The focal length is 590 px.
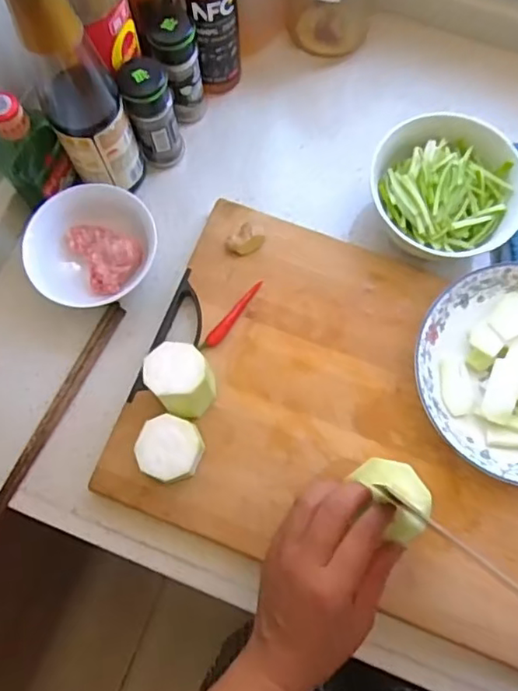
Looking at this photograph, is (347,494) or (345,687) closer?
(347,494)

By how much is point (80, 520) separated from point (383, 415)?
0.857ft

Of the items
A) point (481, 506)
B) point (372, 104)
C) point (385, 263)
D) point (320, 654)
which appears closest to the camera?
point (320, 654)

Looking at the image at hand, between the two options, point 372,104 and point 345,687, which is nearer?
point 345,687

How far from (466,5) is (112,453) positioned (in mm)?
525

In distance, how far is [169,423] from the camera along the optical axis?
43.1 cm

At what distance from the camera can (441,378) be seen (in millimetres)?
483

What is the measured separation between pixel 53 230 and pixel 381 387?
0.306 metres

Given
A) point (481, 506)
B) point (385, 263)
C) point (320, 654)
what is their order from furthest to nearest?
point (385, 263) > point (481, 506) > point (320, 654)

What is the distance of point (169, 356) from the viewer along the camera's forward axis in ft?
1.455

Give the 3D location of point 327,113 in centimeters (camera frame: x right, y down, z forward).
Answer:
(6.9, -23.3, 58.8)

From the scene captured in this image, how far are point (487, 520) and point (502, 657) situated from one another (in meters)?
0.095

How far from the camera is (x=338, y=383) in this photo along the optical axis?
496 millimetres

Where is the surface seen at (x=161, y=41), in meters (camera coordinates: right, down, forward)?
(-0.081, -0.251, 0.481)

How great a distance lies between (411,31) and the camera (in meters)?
0.585

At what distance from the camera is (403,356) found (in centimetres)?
49.6

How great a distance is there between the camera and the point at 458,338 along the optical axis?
1.595ft

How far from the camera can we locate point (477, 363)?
1.568 ft

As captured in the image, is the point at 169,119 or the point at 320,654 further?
the point at 169,119

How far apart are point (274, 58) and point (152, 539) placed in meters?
0.471

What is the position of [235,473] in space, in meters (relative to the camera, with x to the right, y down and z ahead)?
(-0.019, 0.103, 0.478)

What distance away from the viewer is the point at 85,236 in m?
0.521

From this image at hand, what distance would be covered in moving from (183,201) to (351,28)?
24.3 cm
